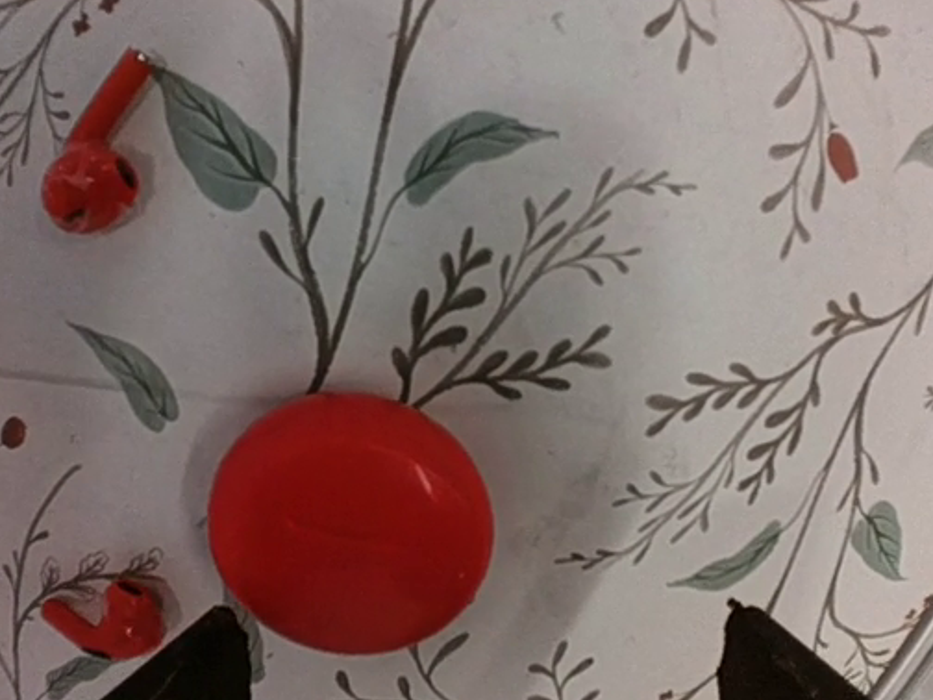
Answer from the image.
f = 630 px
From the fingertips, the distance to the red earbud located at (128, 632) comes to 3 in.
